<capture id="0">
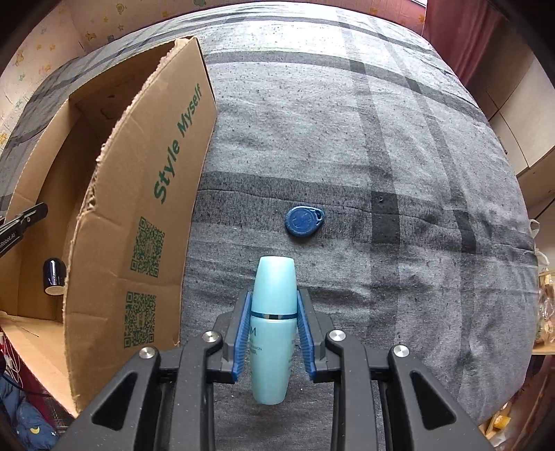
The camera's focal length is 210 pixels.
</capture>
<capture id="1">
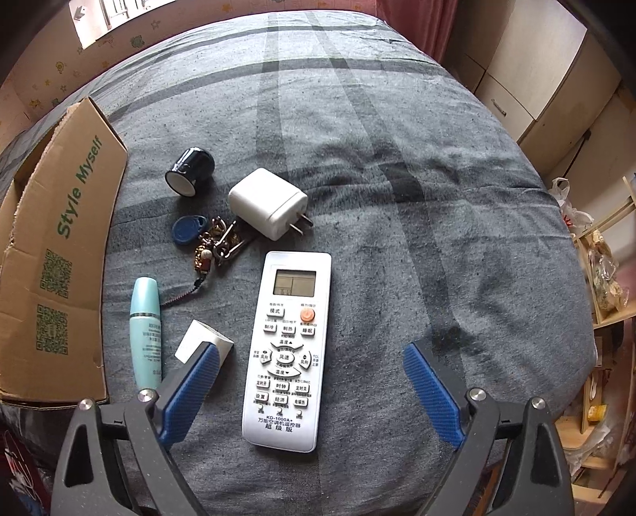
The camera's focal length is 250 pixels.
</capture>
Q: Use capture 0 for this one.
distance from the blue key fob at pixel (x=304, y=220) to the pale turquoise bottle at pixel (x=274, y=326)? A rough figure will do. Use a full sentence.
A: As the crow flies, the blue key fob at pixel (x=304, y=220) to the pale turquoise bottle at pixel (x=274, y=326) is 10 centimeters.
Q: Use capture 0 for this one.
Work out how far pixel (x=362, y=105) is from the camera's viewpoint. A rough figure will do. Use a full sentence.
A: In camera coordinates, pixel (x=362, y=105) has a depth of 23 centimeters.
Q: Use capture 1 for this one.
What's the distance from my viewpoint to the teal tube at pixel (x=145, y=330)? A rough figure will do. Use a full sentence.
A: The camera sees the teal tube at pixel (x=145, y=330) at a depth of 14 centimeters.
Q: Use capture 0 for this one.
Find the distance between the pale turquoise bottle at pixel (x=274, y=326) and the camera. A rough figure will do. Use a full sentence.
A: Along the camera's viewing axis, the pale turquoise bottle at pixel (x=274, y=326) is 10 centimeters out.
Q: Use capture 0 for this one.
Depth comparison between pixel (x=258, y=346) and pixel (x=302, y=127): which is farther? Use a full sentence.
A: Of pixel (x=258, y=346) and pixel (x=302, y=127), the one with the larger depth is pixel (x=302, y=127).
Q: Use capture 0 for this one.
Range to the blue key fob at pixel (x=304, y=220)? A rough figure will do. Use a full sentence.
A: The camera sees the blue key fob at pixel (x=304, y=220) at a depth of 18 centimeters.
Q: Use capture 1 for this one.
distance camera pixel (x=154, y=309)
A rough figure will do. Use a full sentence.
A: The camera depth at pixel (x=154, y=309) is 15 centimeters.
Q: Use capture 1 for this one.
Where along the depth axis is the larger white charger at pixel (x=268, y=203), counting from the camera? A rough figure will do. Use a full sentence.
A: The z-distance from the camera to the larger white charger at pixel (x=268, y=203) is 17 centimeters.
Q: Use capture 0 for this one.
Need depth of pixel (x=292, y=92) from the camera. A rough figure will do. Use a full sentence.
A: Relative to the camera, pixel (x=292, y=92) sits at a depth of 23 centimeters.
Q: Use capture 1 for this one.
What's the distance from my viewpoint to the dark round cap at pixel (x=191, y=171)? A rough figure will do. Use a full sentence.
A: The camera is separated from the dark round cap at pixel (x=191, y=171) by 18 centimeters.
